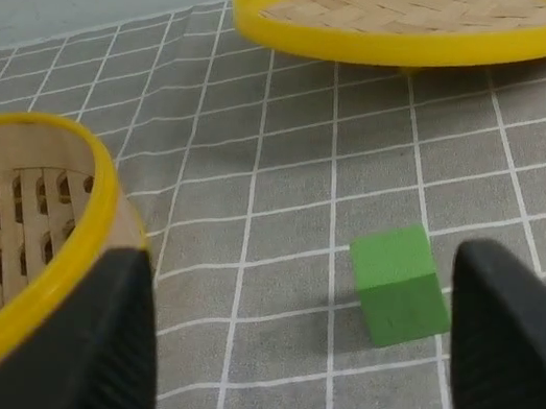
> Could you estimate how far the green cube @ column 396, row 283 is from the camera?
about 39.6 centimeters
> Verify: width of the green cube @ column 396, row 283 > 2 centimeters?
yes
